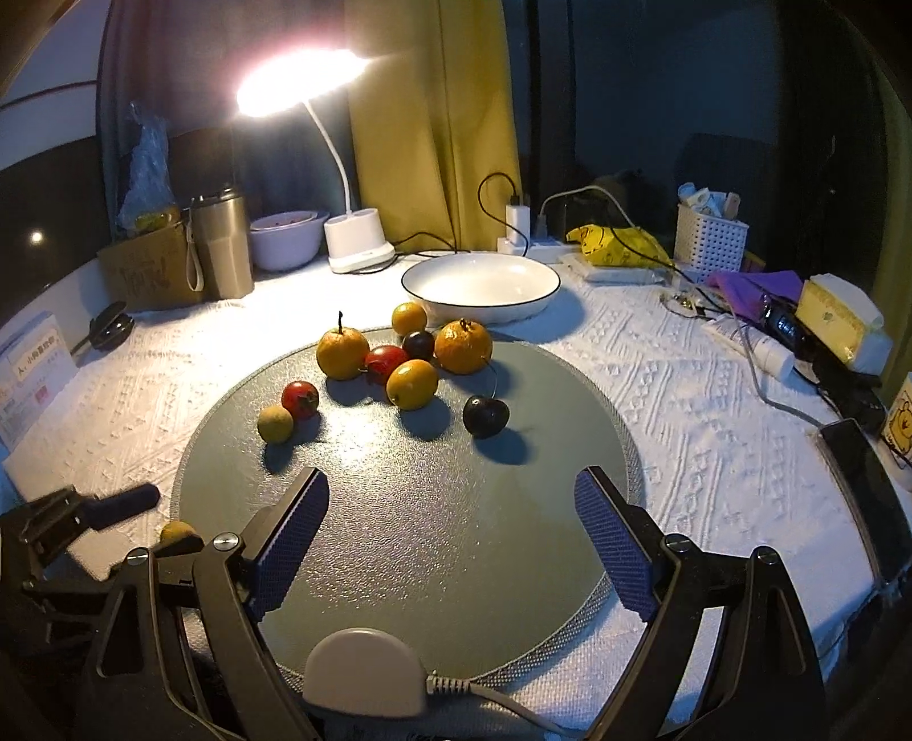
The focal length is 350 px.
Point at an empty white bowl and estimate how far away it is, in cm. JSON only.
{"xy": [482, 285], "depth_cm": 41.7}
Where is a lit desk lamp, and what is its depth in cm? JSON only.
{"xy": [357, 240], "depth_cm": 51.1}
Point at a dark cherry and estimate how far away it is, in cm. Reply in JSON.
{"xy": [486, 416], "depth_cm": 20.9}
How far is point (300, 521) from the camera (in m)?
0.085
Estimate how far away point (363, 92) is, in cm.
39.1
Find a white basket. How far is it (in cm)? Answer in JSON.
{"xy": [710, 237], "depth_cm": 37.8}
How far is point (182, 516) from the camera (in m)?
0.160
